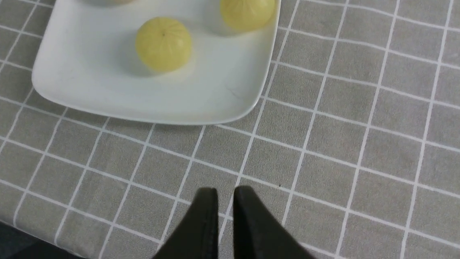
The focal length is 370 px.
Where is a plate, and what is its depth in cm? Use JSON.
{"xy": [92, 77], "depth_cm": 39.1}
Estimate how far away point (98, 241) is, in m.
0.340
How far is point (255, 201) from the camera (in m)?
0.103
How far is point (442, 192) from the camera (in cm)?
31.4
